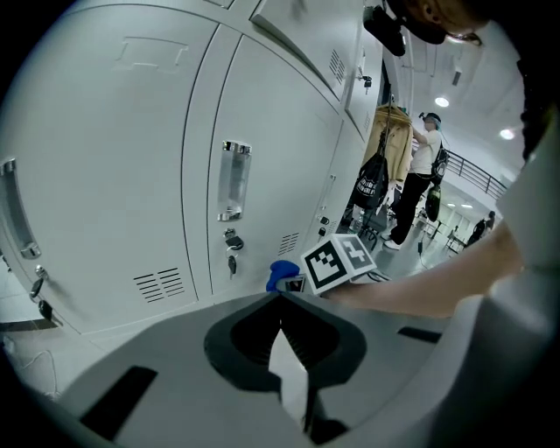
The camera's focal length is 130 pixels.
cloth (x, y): (x=281, y=273)
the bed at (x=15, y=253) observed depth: not found
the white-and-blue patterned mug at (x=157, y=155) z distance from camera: no white-and-blue patterned mug visible
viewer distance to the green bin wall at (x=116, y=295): can't see any green bin wall
